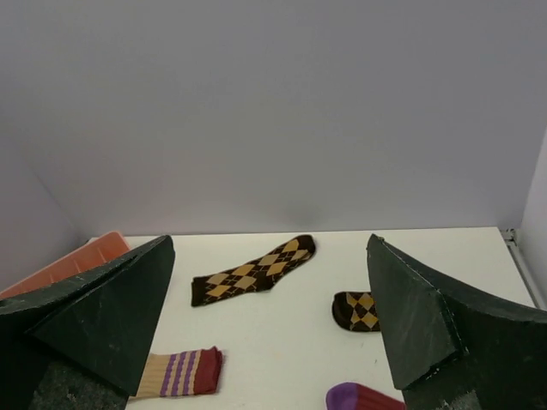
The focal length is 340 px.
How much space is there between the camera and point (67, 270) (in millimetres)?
830

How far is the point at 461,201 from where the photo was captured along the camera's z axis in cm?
70.7

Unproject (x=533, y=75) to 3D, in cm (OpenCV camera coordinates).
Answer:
(42.7, -21.2, 53.6)

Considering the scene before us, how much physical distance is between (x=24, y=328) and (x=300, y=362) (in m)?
0.58

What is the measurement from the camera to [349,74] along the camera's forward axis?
1.946 ft

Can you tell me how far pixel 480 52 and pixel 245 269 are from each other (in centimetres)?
61.3

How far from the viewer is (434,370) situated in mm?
82

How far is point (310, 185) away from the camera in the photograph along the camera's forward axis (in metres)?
0.76

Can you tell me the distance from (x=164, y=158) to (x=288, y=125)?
0.31 metres

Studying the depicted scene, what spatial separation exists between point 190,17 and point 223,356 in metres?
0.61

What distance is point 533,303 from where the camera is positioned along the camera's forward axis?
0.58m

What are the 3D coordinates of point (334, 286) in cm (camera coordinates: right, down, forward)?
(12.6, 16.9, 69.3)

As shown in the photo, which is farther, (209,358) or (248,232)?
(248,232)

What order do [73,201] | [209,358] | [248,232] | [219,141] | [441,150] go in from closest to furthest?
[209,358], [441,150], [219,141], [248,232], [73,201]

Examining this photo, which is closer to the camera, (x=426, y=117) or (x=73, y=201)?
(x=426, y=117)

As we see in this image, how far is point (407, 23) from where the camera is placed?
1.730 ft

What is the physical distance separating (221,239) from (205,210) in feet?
0.29

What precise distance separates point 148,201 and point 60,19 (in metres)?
0.44

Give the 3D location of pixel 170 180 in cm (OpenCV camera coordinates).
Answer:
(-25.4, -6.1, 83.8)

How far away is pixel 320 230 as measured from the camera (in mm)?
840

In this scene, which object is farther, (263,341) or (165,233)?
(165,233)

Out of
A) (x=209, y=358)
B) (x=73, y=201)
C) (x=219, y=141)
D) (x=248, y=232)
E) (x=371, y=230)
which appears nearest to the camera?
(x=209, y=358)

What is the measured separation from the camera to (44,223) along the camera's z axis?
3.125ft
